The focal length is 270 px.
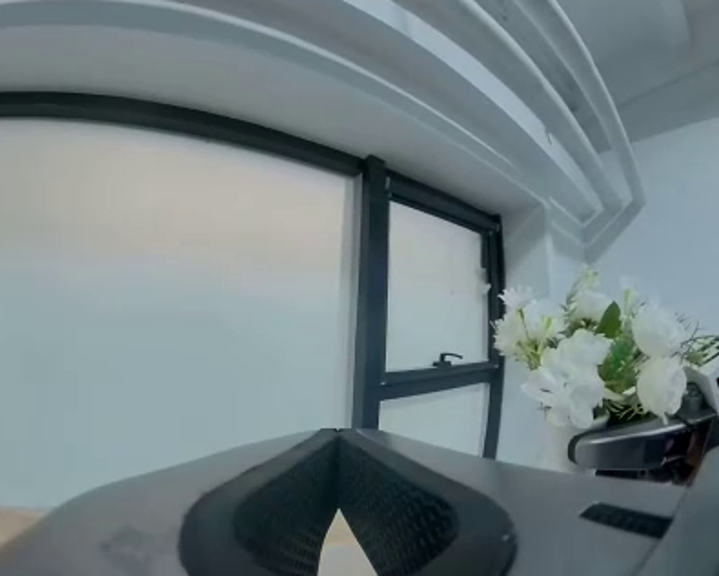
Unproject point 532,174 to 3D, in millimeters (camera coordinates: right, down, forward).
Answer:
(951, -620, 1344)

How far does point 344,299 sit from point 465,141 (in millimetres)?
757

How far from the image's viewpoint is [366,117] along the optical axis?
2.643ft

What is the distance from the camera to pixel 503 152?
3.864 feet

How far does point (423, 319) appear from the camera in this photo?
116.3 centimetres

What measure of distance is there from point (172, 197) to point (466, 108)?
1.126m

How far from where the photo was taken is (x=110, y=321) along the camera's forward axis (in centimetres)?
57.1

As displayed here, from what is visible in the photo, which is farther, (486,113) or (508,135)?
(508,135)

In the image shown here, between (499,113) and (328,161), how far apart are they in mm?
744

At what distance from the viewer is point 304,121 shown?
32.04 inches

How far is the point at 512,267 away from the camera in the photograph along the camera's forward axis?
4.868ft

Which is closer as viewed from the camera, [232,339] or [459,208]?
[232,339]

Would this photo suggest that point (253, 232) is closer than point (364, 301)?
Yes

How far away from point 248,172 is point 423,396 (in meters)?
1.109

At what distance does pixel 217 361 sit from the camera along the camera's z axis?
2.408 ft

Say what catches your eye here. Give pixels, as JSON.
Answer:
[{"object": "flowers", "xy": [601, 360]}]

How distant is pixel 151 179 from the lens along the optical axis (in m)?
0.663

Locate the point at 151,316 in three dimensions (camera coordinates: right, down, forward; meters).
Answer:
(-0.575, 0.076, 0.639)
